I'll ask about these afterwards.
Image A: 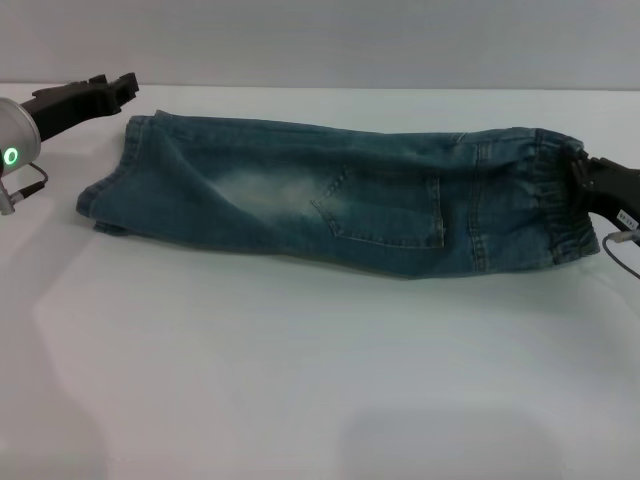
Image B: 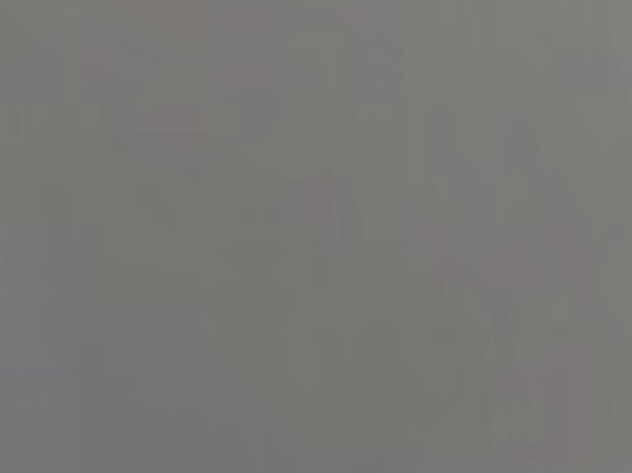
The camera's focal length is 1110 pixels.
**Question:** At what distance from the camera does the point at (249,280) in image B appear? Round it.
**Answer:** Somewhere near 38 cm.

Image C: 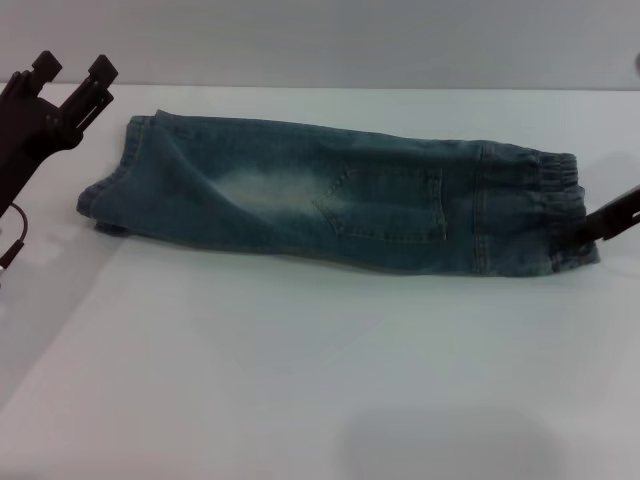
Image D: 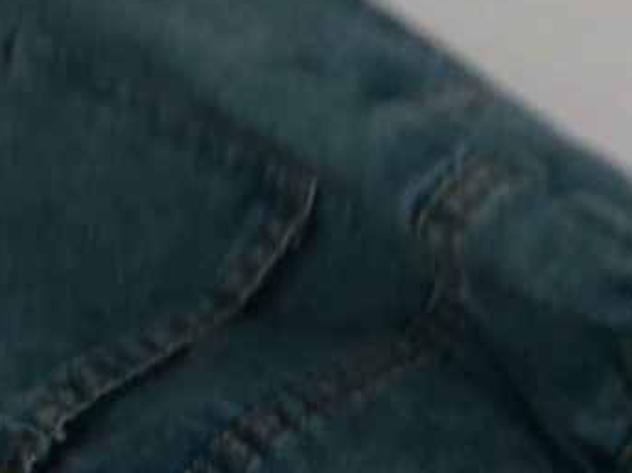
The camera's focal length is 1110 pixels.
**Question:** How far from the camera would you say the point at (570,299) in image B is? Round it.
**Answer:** About 35 cm.

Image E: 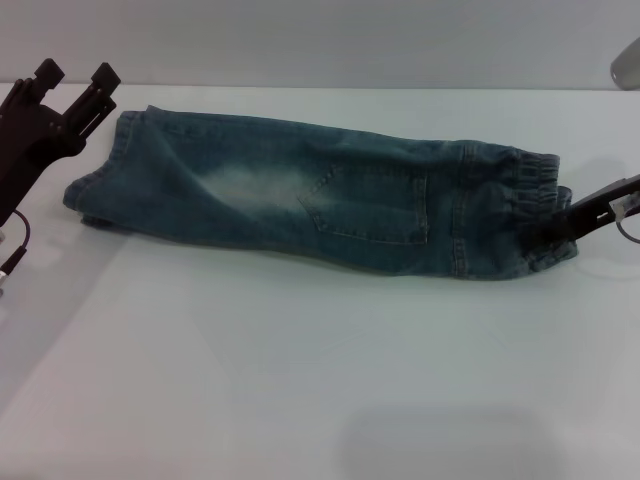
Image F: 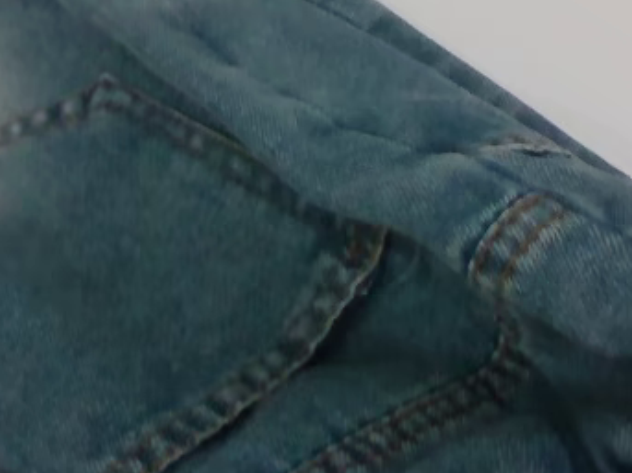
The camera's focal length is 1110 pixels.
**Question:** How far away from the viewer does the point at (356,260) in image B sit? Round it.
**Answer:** Maybe 37 cm.

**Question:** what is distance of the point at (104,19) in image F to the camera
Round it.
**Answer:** Estimated at 33 cm.

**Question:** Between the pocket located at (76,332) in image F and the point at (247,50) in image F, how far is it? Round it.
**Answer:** Approximately 9 cm.

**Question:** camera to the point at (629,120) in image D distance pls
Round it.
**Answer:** 29 cm or so.

